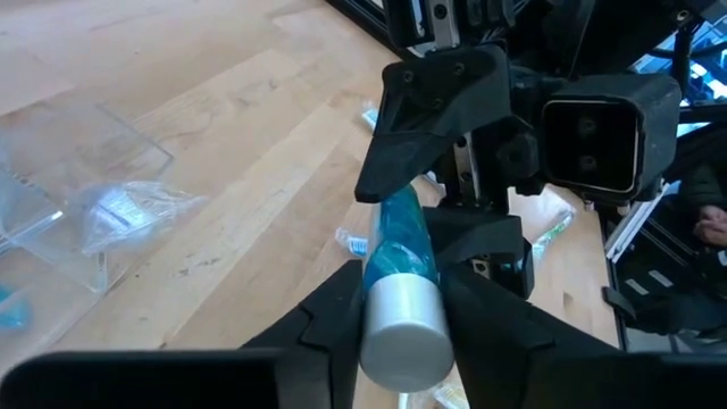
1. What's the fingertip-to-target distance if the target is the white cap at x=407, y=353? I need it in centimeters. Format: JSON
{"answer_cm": 3.2}
